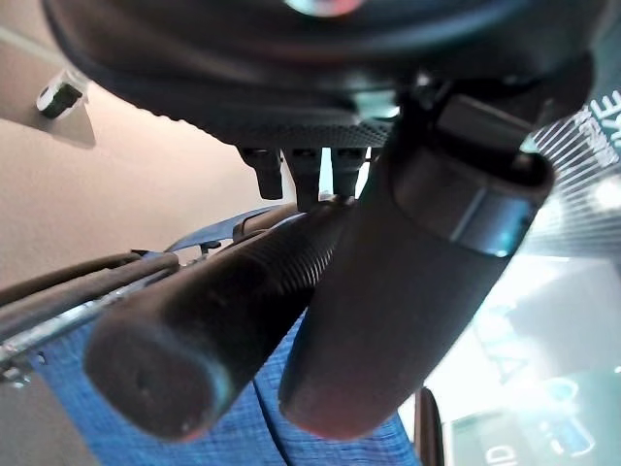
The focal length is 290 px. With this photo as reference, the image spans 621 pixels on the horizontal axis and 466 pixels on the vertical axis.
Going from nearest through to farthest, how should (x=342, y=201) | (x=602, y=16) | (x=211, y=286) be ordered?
(x=602, y=16), (x=211, y=286), (x=342, y=201)

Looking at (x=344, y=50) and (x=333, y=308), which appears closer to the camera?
(x=344, y=50)

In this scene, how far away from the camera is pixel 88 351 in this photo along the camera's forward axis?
0.06 metres

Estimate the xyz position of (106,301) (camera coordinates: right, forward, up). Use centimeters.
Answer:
(-21.5, 29.0, -5.6)

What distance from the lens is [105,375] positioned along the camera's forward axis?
0.187 ft

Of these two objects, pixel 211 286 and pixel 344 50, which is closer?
pixel 344 50

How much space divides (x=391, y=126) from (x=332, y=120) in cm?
1.5

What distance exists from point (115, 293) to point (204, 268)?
0.29m

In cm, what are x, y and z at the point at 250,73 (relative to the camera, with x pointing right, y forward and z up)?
(-1.3, 5.1, 3.0)

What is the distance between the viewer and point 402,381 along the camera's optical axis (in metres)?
0.07

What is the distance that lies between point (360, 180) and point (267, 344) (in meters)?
0.09

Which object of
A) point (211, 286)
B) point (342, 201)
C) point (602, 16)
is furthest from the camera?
point (342, 201)

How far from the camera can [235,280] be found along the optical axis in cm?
7.0

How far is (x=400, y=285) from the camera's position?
0.06m

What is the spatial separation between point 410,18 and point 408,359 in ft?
0.21

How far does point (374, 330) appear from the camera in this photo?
0.216 feet

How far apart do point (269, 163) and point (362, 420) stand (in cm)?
10.1

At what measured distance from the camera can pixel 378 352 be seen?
6.8cm

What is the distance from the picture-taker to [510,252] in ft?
0.18

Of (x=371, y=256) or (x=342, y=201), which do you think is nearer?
(x=371, y=256)

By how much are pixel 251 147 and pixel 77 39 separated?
55mm

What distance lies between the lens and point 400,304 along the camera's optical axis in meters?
0.06

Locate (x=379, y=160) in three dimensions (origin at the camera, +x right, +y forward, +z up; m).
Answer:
(0.012, 0.064, 0.018)
